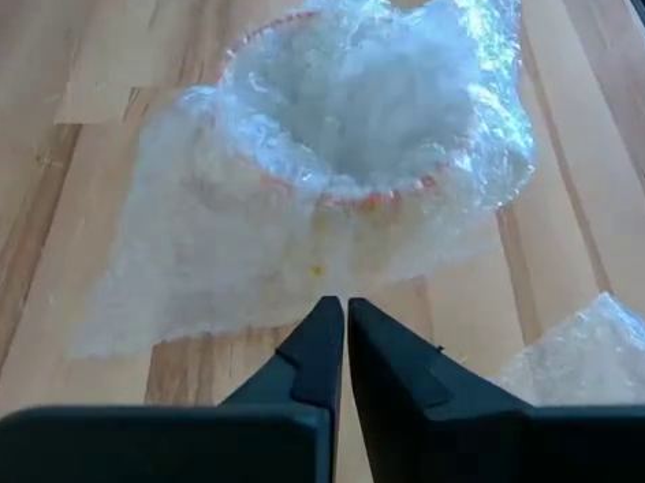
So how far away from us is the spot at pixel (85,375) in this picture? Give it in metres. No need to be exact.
Depth: 0.20m.
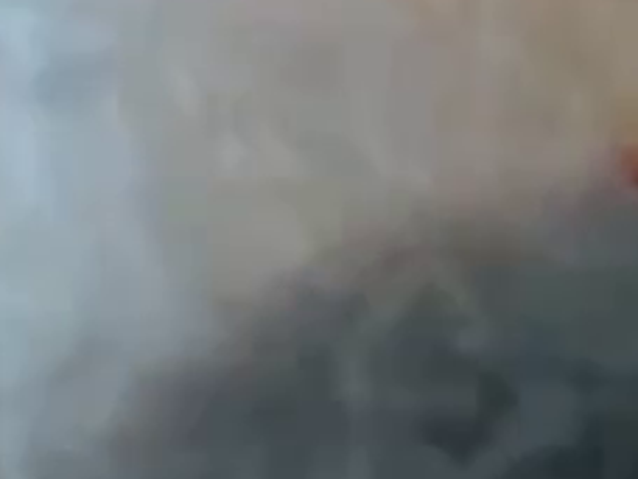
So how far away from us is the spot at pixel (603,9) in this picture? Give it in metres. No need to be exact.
Depth: 0.11m.
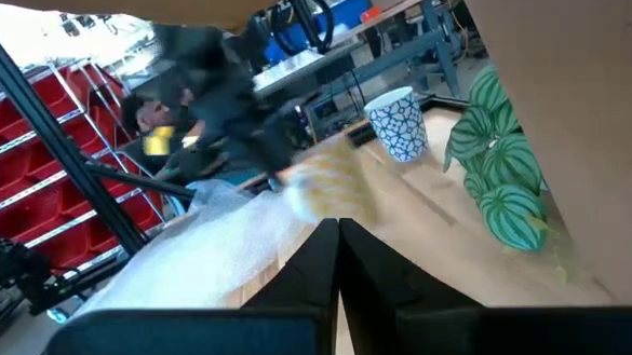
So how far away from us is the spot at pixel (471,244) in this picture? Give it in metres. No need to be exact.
Depth: 0.33m.
